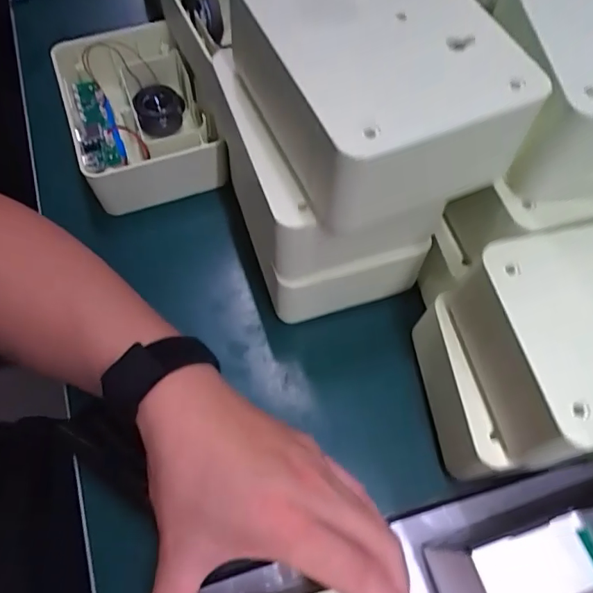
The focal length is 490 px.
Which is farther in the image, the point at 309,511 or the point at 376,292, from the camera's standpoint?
the point at 376,292

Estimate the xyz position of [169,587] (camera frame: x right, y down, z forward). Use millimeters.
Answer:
(-59, 134, 222)

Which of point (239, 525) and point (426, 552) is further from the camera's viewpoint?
point (426, 552)

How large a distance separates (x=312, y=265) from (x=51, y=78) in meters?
0.250

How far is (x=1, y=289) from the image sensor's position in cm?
27.5

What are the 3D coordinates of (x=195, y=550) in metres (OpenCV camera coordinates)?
(-0.047, 0.118, 0.223)

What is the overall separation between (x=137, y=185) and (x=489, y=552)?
0.314m

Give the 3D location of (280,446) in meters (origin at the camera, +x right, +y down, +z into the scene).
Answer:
(-0.008, 0.076, 0.247)

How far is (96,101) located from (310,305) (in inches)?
9.36

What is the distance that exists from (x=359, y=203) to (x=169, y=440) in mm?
142

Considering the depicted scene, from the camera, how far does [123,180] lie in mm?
347

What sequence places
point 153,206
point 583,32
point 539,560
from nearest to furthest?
point 539,560 → point 583,32 → point 153,206

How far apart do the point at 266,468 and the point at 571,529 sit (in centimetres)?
13.8

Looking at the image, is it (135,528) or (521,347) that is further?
(135,528)

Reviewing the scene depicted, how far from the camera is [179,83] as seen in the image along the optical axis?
1.298 ft

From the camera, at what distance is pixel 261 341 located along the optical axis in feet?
1.105

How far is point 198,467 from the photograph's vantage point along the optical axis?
222 millimetres

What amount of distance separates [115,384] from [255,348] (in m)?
0.110

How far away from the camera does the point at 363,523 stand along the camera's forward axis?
0.777 feet

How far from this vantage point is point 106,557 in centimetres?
27.2

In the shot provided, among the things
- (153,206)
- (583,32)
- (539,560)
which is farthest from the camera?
(153,206)

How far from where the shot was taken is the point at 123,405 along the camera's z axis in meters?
0.248

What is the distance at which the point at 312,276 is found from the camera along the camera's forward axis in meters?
0.291
